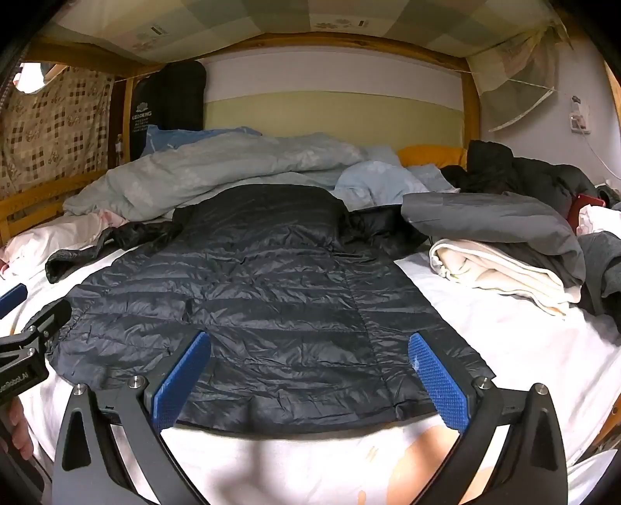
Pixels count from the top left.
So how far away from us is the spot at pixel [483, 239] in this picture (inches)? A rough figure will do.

11 in.

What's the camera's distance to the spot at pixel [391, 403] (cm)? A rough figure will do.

14 cm.

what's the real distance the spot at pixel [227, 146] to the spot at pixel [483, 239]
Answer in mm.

900 mm.

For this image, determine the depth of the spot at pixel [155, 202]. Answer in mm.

717 mm.

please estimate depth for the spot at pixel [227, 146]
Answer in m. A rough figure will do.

0.83 m.

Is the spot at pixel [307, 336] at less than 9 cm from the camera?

No.

